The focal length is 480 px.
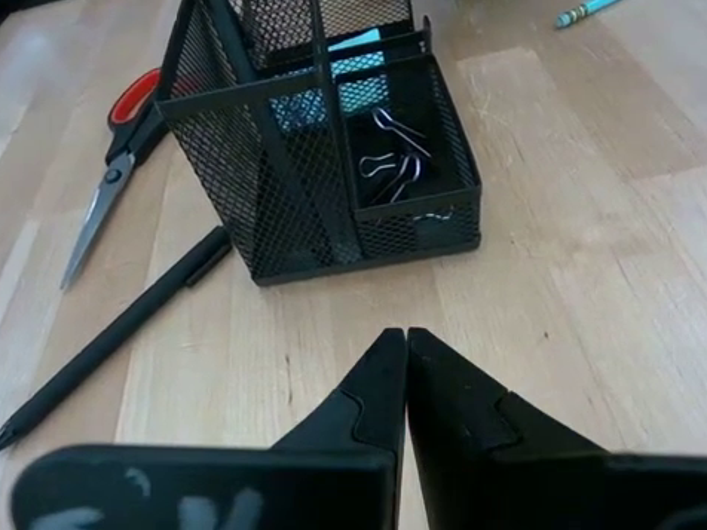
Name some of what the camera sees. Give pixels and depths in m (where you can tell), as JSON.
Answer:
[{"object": "thin black pen", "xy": [112, 346], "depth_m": 0.213}, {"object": "red-handled scissors", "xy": [116, 147], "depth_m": 0.304}, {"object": "black mesh organizer", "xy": [312, 146]}]

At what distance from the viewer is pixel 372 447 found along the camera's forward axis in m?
0.06

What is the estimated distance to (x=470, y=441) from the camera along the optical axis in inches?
2.39

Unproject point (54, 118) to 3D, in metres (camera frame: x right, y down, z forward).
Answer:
(-0.229, -0.112, 0.362)

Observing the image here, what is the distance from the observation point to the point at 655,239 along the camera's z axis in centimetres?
19.9

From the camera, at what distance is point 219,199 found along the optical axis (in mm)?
181

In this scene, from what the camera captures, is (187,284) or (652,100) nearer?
(187,284)

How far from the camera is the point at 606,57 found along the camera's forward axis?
28.0 cm

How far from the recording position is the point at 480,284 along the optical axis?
202 millimetres

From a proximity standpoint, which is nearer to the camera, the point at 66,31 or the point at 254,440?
the point at 254,440

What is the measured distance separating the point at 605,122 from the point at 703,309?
11.3cm

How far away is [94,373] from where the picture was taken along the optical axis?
0.21 m

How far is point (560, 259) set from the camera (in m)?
0.20

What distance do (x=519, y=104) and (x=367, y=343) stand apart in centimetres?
16.6

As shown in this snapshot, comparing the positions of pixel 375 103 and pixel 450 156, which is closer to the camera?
pixel 450 156

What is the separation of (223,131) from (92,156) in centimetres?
20.8

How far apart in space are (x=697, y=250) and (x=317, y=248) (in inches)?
6.07

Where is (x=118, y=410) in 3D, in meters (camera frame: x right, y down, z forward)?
(-0.097, 0.060, 0.195)
